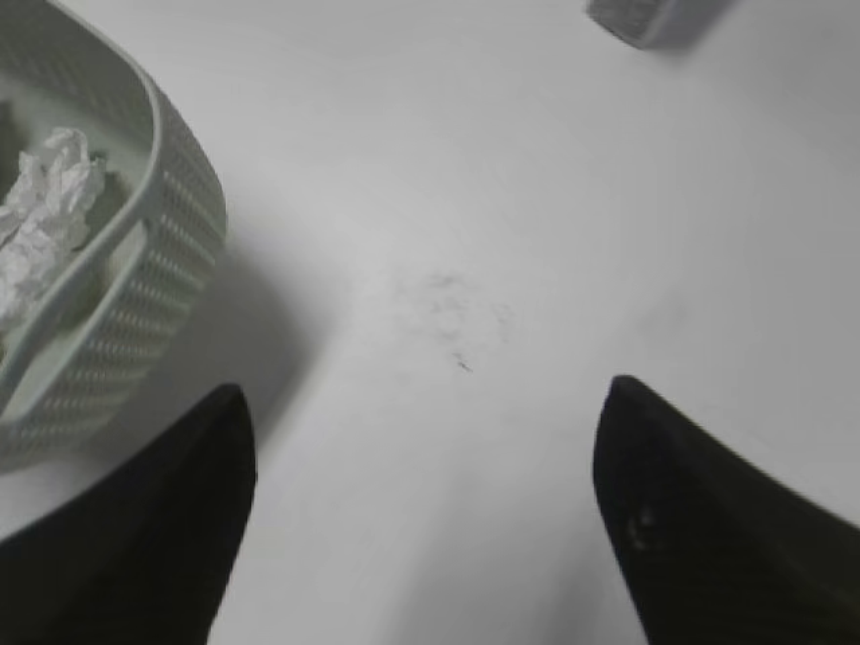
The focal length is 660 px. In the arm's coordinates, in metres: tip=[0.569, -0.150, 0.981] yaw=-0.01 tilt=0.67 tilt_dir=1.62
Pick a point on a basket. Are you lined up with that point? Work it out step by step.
Basket: at (161, 255)
Spot straight below the gripper: (439, 451)
Offset right in the image ≈ -0.079 m
Offset up in the image ≈ 0.056 m
Image right, in the arm's axes = (cos(yaw), sin(yaw)) = (cos(-0.01), sin(-0.01)) = (1.000, -0.010)
Image up, in the arm's axes = (-sin(yaw), cos(yaw)) = (0.010, 1.000)
Move = offset right × image right + offset up × image up = -0.079 × (1.000, -0.010) + 0.056 × (0.010, 1.000) = (-0.078, 0.057) m
New position = tip + move = (0.569, -0.150) + (-0.078, 0.057) = (0.491, -0.093) m
Distance to move = √((-0.078)² + 0.057²) = 0.097 m
Lined up (within 0.02 m)? 0.097 ≥ 0.02, so no
